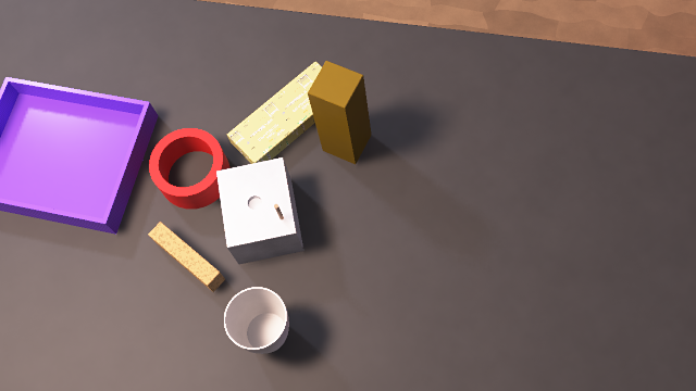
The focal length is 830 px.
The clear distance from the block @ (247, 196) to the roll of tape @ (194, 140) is 0.5 centimetres.
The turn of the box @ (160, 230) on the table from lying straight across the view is 40°.
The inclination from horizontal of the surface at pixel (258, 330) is 0°.
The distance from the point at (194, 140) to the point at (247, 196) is 13.8 centimetres.
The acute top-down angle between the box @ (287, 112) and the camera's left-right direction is 42°.
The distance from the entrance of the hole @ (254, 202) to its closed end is 0.9 centimetres.
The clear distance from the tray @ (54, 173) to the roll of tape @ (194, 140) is 3.1 centimetres.
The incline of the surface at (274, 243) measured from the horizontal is 90°.
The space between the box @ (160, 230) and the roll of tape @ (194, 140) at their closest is 3.6 centimetres.
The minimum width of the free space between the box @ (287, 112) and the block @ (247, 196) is 2.2 centimetres.
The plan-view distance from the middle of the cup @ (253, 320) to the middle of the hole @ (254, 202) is 15.5 centimetres.
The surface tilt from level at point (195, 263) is 1°.
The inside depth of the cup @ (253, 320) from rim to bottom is 7.7 centimetres.
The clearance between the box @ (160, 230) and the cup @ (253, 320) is 6.0 centimetres.
